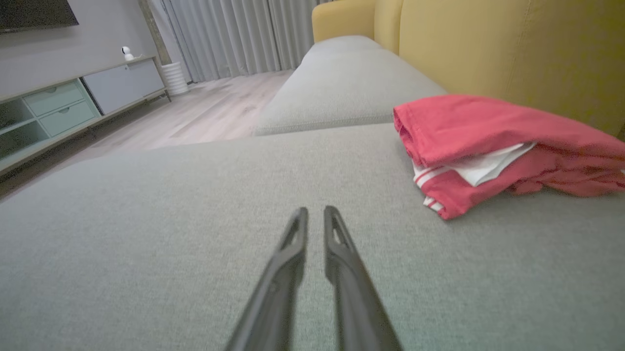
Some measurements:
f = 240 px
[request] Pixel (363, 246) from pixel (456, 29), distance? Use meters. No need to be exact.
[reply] About 0.74 m
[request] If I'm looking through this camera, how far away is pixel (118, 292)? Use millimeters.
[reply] About 209 mm
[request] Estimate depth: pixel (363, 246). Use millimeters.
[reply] About 207 mm
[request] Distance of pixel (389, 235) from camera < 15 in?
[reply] Yes
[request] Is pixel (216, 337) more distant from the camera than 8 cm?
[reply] Yes
